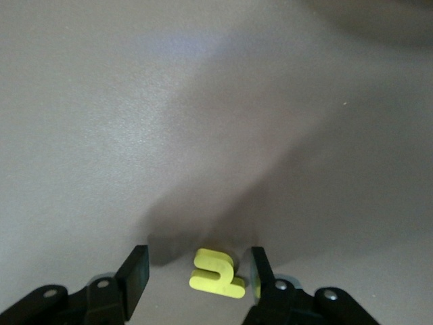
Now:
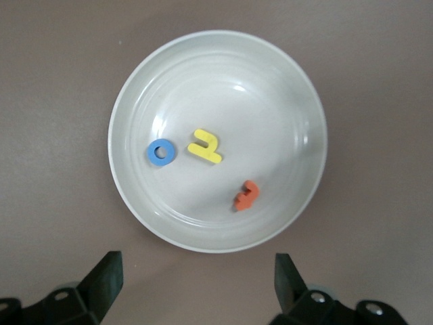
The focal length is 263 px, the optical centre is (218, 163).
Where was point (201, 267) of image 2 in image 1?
out of view
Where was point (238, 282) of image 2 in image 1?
out of view
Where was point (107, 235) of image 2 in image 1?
[280, 54]
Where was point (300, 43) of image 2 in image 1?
out of view
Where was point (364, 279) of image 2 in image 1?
out of view
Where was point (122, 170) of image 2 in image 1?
out of view
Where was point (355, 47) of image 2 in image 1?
out of view
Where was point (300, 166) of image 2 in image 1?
out of view
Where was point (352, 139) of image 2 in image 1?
out of view
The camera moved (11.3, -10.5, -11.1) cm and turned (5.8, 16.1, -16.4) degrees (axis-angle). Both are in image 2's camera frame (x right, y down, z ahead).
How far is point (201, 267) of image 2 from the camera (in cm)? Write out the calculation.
Match in image 1: out of view, so can't triangulate
Depth by eye ≈ 27.4 cm
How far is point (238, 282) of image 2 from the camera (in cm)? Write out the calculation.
Match in image 1: out of view, so can't triangulate
Depth by eye ≈ 28.3 cm
